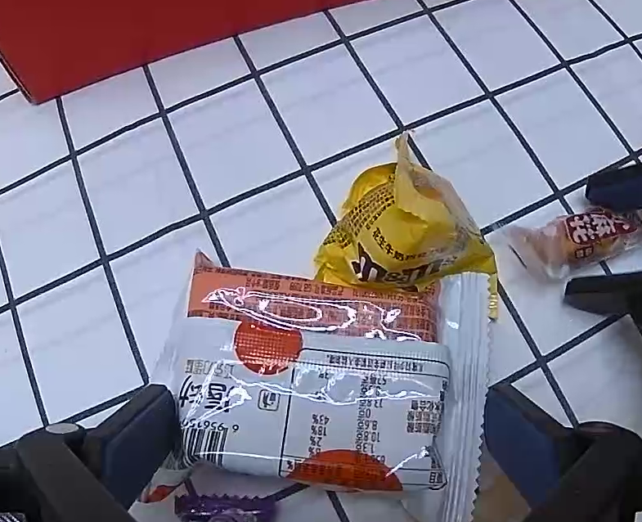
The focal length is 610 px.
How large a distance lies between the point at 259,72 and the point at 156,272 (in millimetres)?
85

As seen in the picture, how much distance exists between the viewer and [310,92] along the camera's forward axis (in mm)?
220

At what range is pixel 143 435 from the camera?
0.122 metres

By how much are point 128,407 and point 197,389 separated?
0.026 m

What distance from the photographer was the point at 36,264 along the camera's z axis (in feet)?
0.649

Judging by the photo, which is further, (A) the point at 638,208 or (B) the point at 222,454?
(A) the point at 638,208

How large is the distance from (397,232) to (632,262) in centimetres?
9.3

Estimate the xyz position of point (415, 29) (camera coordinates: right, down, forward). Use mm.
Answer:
(38, -92, 230)

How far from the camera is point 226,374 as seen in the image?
5.97 inches

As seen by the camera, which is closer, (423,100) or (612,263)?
(612,263)

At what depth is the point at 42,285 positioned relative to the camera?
0.640 feet

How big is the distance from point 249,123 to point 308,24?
5.3 centimetres

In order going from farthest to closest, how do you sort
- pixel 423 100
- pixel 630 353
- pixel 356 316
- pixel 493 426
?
1. pixel 423 100
2. pixel 630 353
3. pixel 356 316
4. pixel 493 426

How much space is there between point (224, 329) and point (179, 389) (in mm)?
20

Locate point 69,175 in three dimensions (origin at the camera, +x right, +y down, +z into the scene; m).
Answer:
(-0.093, -0.031, 0.210)

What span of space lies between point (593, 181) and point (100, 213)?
0.168 meters

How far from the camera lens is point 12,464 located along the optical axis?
0.084m

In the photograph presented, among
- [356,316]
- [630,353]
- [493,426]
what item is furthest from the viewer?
[630,353]

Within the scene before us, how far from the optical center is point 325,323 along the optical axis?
158 millimetres

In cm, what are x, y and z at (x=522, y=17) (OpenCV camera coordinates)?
(8.4, -10.1, 23.1)

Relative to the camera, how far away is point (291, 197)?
0.670 feet

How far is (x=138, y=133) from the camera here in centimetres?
21.6

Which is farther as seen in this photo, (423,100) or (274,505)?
(423,100)
